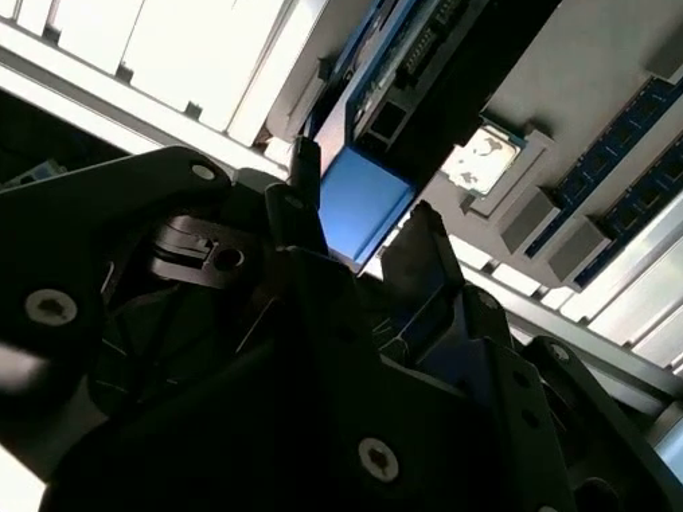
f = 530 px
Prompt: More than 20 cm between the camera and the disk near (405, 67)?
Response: No.

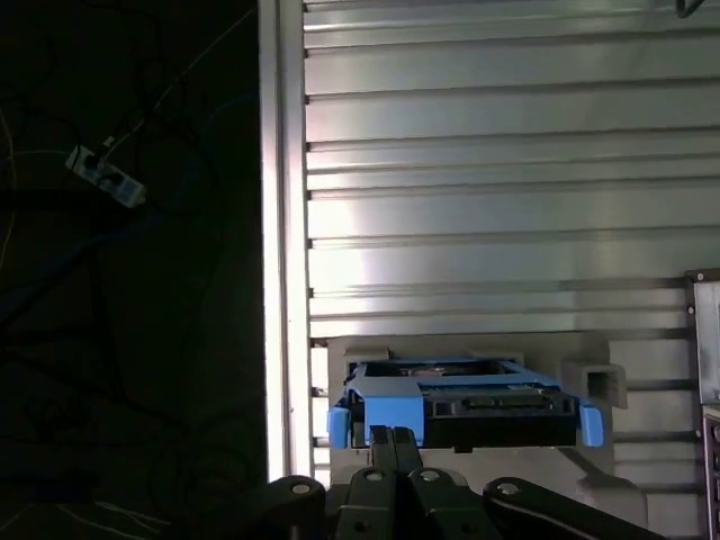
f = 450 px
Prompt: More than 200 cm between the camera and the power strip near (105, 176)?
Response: No.

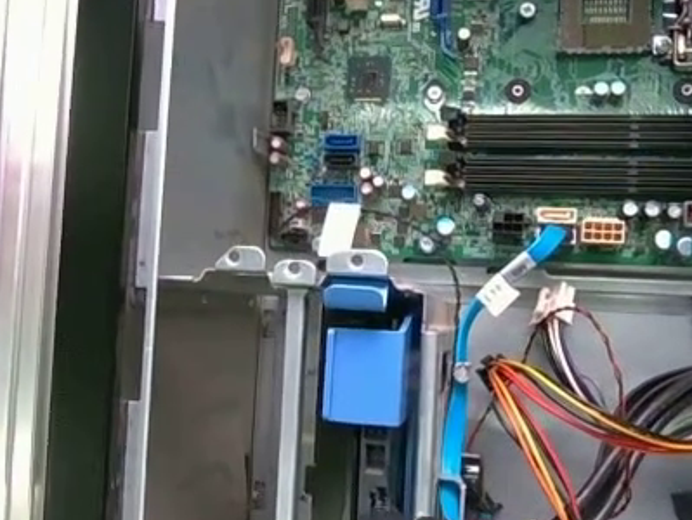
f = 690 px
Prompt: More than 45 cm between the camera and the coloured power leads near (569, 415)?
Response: No.

